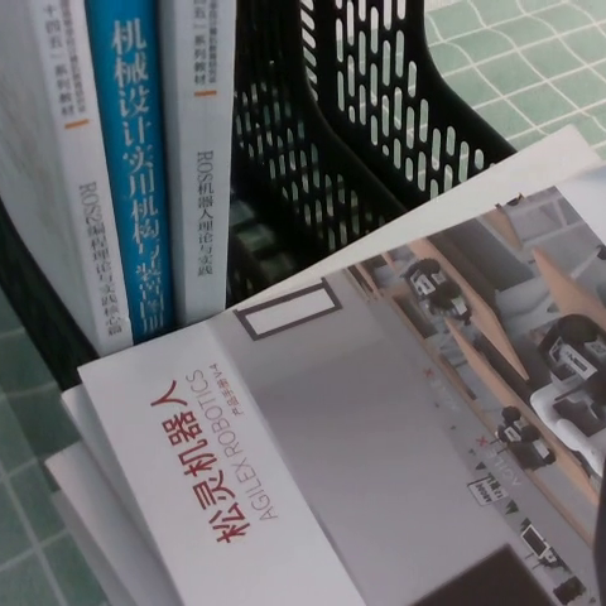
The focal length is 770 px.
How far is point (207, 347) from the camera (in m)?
0.303
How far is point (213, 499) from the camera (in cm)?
27.0
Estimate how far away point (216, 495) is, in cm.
27.1
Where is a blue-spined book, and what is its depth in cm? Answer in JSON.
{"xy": [121, 24], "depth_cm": 20.3}
